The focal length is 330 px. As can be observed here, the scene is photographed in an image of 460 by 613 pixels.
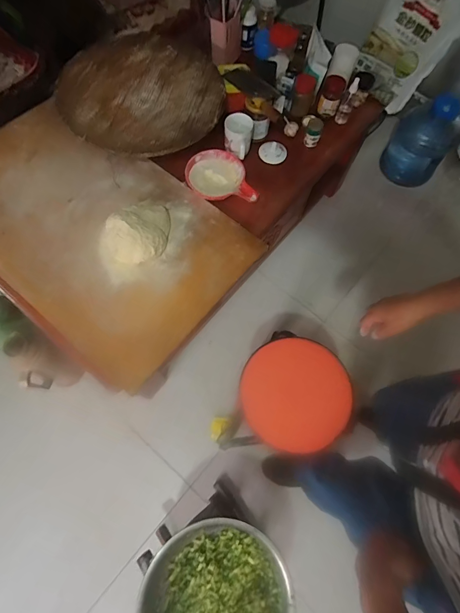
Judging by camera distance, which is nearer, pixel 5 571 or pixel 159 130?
pixel 159 130

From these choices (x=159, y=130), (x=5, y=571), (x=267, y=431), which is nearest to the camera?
(x=267, y=431)

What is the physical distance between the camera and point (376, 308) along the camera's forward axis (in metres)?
0.591

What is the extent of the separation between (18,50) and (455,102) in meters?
1.747

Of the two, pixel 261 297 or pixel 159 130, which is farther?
pixel 261 297

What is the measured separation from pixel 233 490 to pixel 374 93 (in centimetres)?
140.8

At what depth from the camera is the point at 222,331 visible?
1348 mm

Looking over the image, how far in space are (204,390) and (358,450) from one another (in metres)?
0.601

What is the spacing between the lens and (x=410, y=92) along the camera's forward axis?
153.6 centimetres

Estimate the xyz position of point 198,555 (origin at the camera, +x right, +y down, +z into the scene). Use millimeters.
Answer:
(-73, 579, 768)

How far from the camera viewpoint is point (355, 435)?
122.7 centimetres

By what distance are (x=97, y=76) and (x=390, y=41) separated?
52.72 inches

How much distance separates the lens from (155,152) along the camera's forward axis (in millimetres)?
871

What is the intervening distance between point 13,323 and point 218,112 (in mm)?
866

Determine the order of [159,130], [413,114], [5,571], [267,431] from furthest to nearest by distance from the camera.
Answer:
[413,114] > [5,571] > [159,130] > [267,431]

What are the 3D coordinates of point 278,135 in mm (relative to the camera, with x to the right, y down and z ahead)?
(149, -529, 1021)

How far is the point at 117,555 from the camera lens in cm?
111.7

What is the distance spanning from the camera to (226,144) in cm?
95.5

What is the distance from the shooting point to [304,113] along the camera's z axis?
41.50 inches

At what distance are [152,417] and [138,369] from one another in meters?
0.536

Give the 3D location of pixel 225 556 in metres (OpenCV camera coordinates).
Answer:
(-0.011, 0.576, 0.761)

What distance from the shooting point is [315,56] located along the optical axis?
972 millimetres

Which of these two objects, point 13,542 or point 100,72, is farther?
point 13,542
